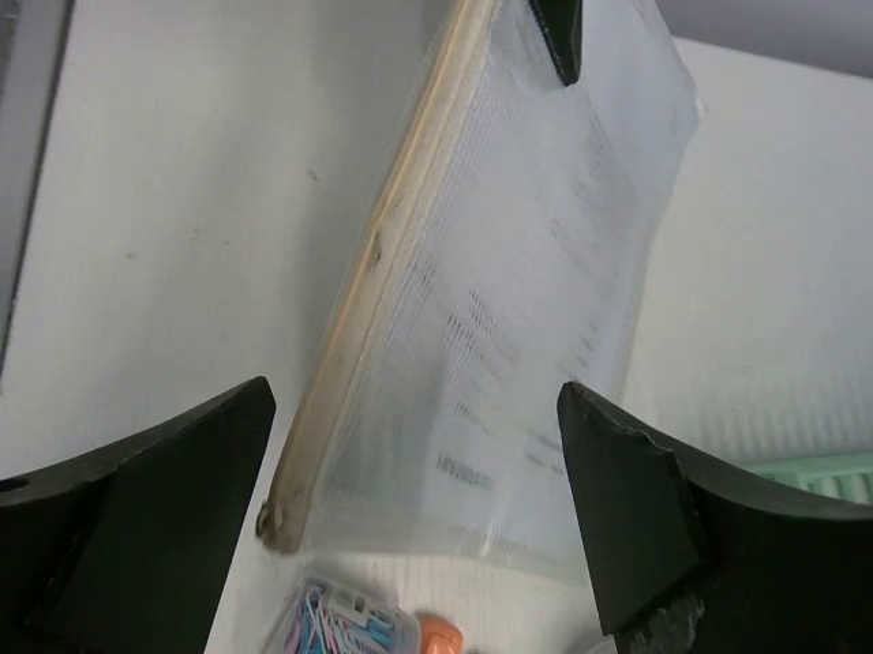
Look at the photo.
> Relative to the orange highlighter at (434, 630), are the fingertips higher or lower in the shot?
higher
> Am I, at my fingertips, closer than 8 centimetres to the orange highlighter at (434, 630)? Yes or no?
no
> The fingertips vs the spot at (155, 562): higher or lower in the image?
higher
